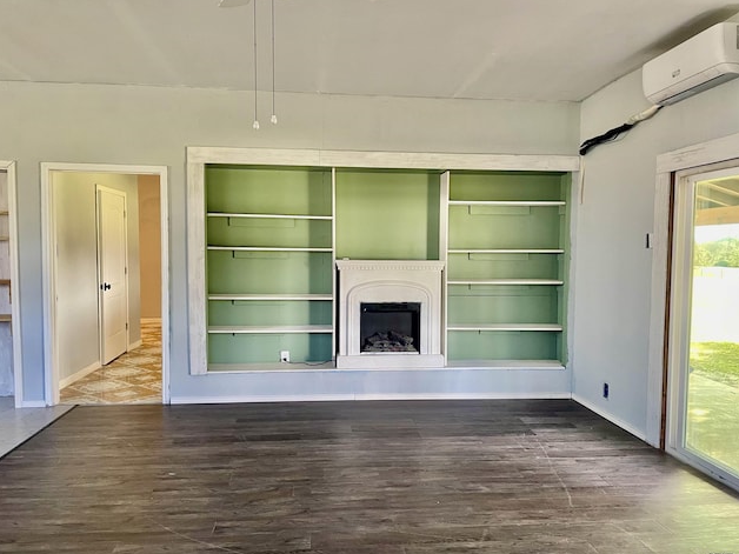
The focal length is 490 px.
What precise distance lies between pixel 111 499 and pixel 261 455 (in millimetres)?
917

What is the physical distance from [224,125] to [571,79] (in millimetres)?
2927

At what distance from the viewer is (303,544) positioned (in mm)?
2304

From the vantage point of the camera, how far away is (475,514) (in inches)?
101

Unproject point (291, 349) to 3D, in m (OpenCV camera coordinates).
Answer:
(-0.77, 0.72, 4.84)

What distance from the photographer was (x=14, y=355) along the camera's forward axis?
4.20 m

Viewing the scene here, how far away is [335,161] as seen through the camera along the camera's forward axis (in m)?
4.36

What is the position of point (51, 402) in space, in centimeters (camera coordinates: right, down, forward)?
(-277, 109, 425)

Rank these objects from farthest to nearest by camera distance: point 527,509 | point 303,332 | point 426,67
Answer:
point 303,332 > point 426,67 > point 527,509

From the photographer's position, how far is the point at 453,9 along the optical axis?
2.83 meters

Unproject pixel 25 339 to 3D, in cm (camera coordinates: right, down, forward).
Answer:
(-295, 54, 420)

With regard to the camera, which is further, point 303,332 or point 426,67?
point 303,332

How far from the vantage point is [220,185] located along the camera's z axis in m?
4.67

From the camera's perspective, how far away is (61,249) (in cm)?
484

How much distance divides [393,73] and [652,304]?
260 cm

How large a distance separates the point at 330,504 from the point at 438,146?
313cm

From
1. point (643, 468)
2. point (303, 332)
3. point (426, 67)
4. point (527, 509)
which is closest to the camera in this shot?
point (527, 509)

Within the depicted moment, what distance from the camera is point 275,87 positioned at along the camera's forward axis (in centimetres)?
417

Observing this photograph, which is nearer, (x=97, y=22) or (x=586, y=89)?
(x=97, y=22)

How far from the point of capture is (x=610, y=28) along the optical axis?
3045mm

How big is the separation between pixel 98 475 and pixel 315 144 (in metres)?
3.00

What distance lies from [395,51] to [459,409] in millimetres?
2954

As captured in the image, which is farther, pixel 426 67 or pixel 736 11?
pixel 426 67
